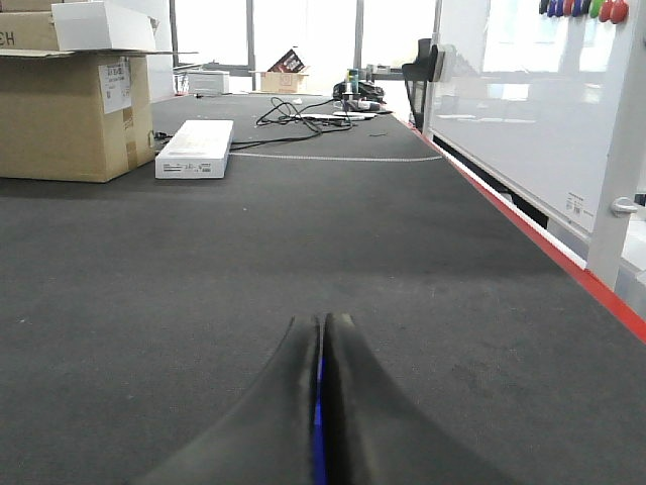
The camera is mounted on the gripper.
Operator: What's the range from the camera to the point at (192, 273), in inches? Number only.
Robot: 24.2
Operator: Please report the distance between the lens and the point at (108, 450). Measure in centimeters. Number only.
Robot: 34.1
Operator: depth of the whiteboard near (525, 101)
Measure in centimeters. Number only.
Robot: 91.8
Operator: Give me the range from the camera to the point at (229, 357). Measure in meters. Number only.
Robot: 0.448
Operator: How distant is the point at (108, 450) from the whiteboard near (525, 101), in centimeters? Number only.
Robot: 85.9
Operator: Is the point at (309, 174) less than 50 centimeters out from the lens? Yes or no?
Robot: no
